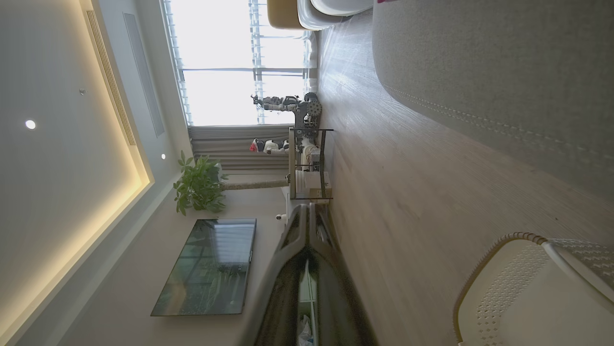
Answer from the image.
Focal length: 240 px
Input: Please verify whether the lens is less than 1.8 meters from the spot at pixel [210, 150]. Answer yes or no.
Output: No.
Input: which of the spot at pixel [56, 171] and the spot at pixel [246, 69] does the camera see from farther away
Output: spot at pixel [246, 69]
Input: Could you estimate how far the spot at pixel [374, 145] is from the camera in m? Leave out the unit.
Output: 1.32
Input: distance camera the spot at pixel [74, 30]
Give it in m. Leave out the unit.
Output: 2.45
Input: please estimate depth for the spot at pixel [103, 331]
Give it in m. Leave out the unit.
Output: 2.09
Input: What's the camera's distance to the spot at pixel [342, 189] in m? Leave out the unit.
Output: 2.14
